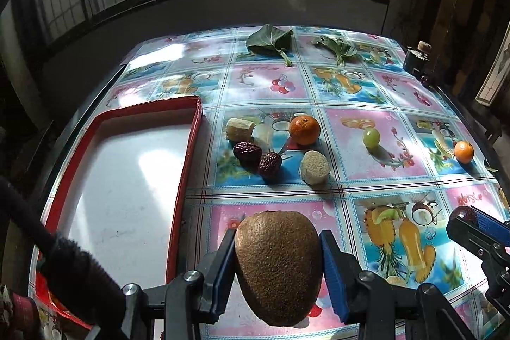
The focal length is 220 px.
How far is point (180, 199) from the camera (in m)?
0.186
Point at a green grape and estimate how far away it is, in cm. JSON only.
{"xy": [370, 137], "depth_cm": 25.0}
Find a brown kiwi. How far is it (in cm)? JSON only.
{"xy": [277, 246], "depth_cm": 9.8}
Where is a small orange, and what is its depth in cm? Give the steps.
Position in the image: (304, 128)
Edge pixels: (293, 118), (315, 140)
Span in pixels = sqrt((315 - 293)^2 + (140 - 118)^2) = 31 px
True span: about 3.6 cm
Depth = focal length * true span / span in pixels = 220 * 3.6 / 31 = 25.5 cm
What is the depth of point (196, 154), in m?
0.247
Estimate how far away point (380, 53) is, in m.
0.459
